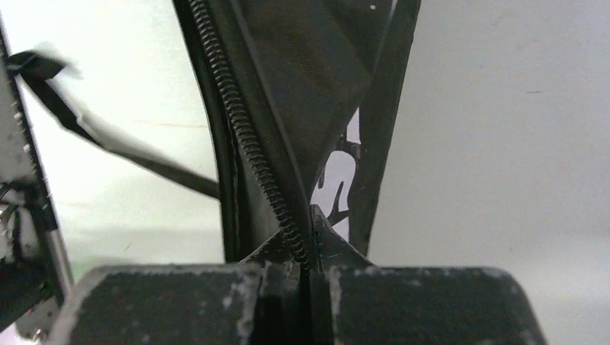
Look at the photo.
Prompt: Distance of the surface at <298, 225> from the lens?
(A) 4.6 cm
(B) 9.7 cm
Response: B

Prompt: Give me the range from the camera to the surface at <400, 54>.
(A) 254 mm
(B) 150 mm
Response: A

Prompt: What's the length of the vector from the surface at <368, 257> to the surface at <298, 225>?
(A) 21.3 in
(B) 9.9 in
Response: B

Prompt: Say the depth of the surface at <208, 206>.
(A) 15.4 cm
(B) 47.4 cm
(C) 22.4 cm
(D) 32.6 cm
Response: D

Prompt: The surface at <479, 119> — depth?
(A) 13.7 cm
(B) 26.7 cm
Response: B

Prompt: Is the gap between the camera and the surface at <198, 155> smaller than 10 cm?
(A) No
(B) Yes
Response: A

